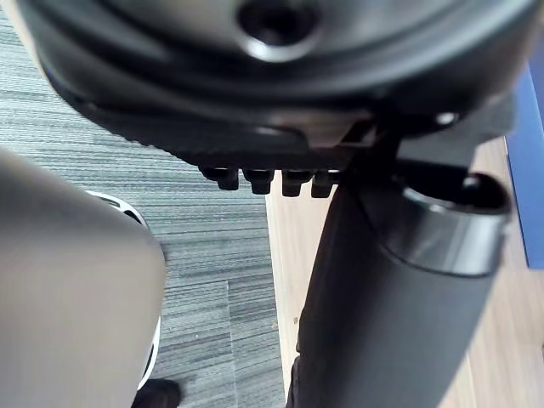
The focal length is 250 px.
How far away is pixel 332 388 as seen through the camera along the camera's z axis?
0.062 meters

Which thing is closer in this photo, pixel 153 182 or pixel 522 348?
pixel 522 348

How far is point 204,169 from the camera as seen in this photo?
94mm

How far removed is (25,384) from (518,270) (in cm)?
36.5

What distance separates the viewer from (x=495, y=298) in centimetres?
22.6

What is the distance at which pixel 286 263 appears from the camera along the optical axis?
0.580 meters

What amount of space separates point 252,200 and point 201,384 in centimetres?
41.9

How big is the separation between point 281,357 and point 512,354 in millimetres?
486

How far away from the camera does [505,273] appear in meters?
0.236

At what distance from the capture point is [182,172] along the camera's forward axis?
0.586m

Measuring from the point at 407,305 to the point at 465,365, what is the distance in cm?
23.2

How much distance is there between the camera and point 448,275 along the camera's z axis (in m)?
0.045

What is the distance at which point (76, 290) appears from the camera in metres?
0.126

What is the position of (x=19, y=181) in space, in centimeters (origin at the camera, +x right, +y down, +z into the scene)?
(-11.1, -1.5, 10.5)

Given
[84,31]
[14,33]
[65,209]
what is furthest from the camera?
[14,33]

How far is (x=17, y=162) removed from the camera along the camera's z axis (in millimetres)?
112

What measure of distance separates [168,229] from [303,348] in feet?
1.805

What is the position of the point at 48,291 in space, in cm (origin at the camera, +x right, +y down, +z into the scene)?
(-10.4, 3.3, 11.2)

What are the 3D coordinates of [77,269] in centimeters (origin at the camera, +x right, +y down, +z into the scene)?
(-10.3, 2.6, 12.7)

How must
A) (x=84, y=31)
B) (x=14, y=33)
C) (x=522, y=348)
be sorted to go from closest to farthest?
(x=84, y=31) → (x=522, y=348) → (x=14, y=33)

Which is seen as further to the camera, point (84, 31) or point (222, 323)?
point (222, 323)

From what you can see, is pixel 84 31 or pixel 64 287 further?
pixel 64 287

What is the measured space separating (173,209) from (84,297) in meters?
0.465
